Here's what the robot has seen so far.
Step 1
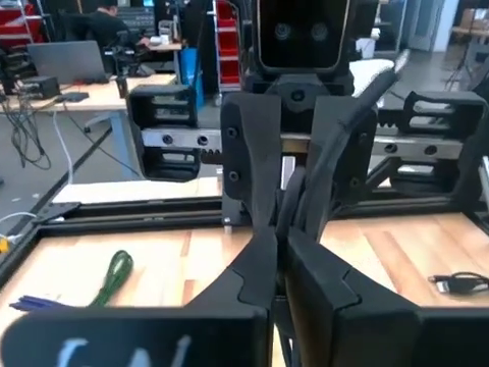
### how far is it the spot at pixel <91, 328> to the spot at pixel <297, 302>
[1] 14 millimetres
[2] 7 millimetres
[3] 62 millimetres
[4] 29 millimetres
3

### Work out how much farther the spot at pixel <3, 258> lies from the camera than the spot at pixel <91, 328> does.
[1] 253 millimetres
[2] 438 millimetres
2

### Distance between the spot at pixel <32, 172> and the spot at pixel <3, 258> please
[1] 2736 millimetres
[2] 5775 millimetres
1

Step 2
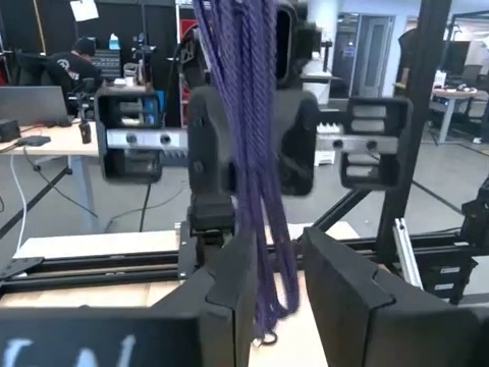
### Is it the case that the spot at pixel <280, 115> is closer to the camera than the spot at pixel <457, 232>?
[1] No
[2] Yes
2

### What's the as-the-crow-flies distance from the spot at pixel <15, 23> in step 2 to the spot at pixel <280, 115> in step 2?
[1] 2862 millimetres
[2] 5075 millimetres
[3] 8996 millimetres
2

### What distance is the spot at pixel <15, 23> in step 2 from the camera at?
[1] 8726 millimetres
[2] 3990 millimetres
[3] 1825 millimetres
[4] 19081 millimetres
2

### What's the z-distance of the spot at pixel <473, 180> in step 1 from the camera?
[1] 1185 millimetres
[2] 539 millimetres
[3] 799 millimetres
2

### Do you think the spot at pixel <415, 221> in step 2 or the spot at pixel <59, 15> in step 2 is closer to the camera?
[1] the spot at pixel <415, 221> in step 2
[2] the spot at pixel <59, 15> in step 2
1

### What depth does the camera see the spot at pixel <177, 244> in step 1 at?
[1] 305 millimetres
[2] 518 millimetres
2

